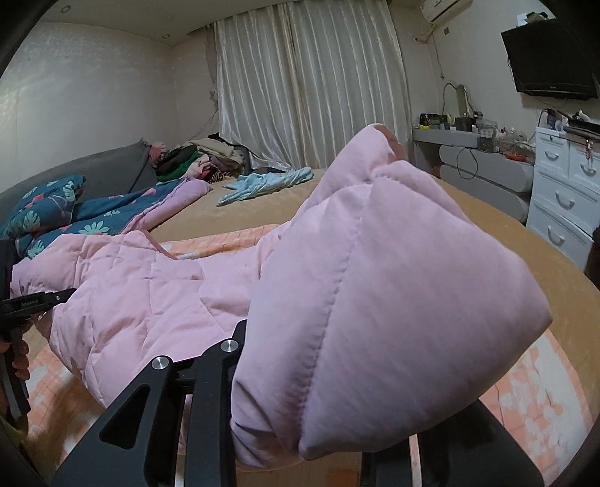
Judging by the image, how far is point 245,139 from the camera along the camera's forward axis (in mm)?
2463

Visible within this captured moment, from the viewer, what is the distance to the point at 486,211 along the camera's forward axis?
53.1 cm

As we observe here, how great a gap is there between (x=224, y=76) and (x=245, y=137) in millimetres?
875

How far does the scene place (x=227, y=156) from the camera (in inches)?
83.26

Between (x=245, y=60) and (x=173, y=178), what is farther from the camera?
(x=245, y=60)

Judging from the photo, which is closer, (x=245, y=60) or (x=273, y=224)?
(x=273, y=224)

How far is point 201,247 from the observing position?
0.617 meters

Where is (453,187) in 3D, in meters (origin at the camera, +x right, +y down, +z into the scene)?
(0.658, -0.250, 0.793)

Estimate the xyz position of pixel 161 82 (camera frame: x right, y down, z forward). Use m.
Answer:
(-1.770, -2.111, 2.005)

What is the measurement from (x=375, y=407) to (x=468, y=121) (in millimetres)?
2424

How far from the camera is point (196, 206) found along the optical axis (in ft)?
3.813

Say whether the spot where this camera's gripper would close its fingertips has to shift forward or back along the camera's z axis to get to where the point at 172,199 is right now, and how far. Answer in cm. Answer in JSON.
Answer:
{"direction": "forward", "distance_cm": 100.3}

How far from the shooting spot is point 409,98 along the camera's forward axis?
2.100 metres

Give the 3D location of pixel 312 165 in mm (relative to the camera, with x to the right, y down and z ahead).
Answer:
(170, -952, 2591)

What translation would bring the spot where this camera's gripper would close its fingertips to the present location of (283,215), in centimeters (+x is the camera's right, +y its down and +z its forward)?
(-4.9, -13.4, 61.6)

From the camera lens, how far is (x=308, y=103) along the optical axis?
88.27 inches

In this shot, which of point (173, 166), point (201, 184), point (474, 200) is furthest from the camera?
point (173, 166)

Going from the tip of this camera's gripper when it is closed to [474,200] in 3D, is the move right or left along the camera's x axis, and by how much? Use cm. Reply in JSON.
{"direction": "right", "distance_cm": 61.6}

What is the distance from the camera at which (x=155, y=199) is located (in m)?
1.061

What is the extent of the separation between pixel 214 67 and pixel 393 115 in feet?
7.494

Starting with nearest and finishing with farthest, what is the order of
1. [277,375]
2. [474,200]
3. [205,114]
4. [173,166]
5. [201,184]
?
[277,375] < [474,200] < [201,184] < [173,166] < [205,114]

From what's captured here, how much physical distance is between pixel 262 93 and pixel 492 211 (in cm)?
255.5

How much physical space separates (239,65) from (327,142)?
145.3 centimetres

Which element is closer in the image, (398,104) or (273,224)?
(273,224)

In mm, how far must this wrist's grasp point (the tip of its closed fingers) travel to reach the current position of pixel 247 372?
71

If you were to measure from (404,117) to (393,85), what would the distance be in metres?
0.418

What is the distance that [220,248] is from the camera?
588mm
